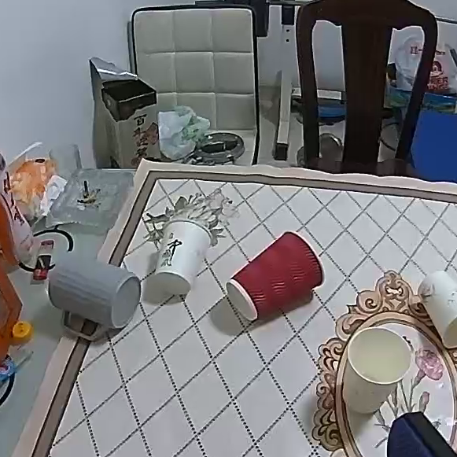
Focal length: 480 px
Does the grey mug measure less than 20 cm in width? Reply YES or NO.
YES
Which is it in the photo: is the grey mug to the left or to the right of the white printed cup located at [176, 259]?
Left
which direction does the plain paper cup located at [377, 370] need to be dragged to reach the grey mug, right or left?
Left
